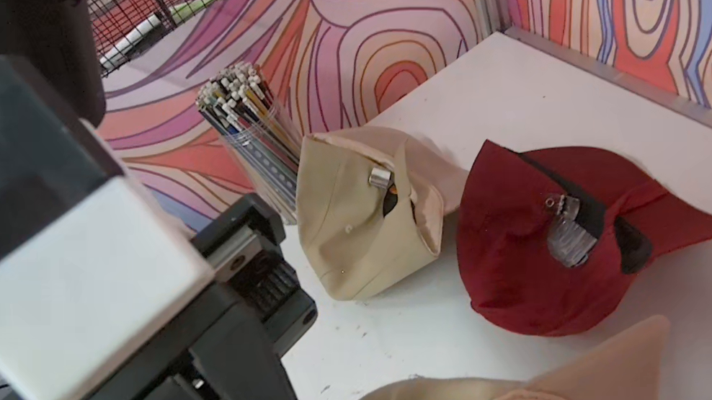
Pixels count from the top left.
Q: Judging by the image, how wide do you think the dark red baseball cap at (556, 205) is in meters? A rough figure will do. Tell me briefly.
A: The dark red baseball cap at (556, 205) is roughly 0.19 m across.
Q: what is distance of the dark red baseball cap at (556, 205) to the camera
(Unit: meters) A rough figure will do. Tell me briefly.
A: The range from the camera to the dark red baseball cap at (556, 205) is 0.47 m.
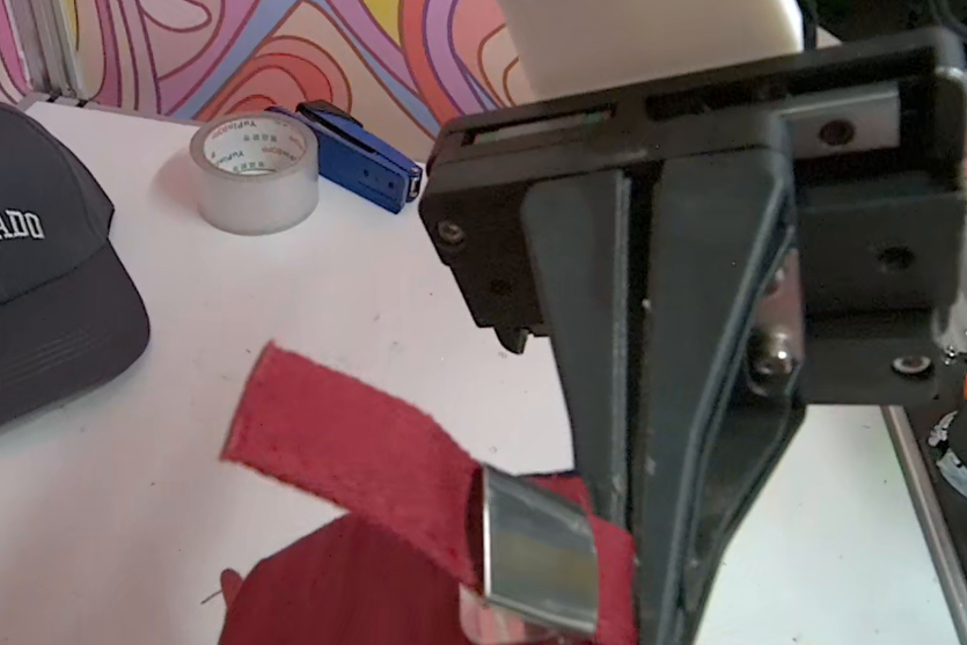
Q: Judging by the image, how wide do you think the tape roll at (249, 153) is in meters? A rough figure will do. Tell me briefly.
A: The tape roll at (249, 153) is roughly 0.09 m across.
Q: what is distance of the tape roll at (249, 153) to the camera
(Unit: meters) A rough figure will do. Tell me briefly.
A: The range from the camera to the tape roll at (249, 153) is 0.63 m.
